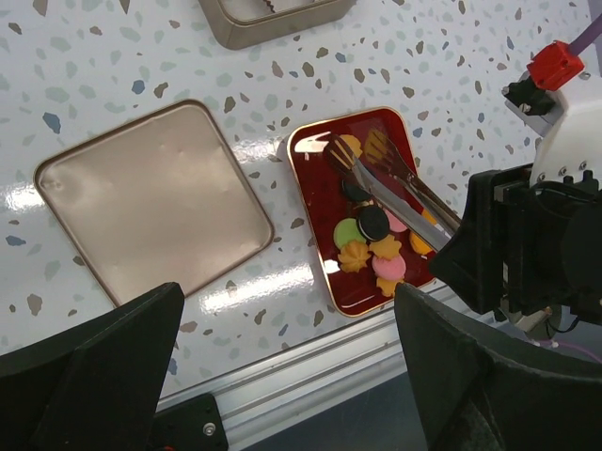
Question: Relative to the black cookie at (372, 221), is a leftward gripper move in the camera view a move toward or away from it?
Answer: away from

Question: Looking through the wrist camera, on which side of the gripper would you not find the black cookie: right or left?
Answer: left

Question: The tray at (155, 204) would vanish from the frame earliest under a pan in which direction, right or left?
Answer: right

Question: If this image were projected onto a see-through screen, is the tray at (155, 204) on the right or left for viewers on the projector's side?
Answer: left

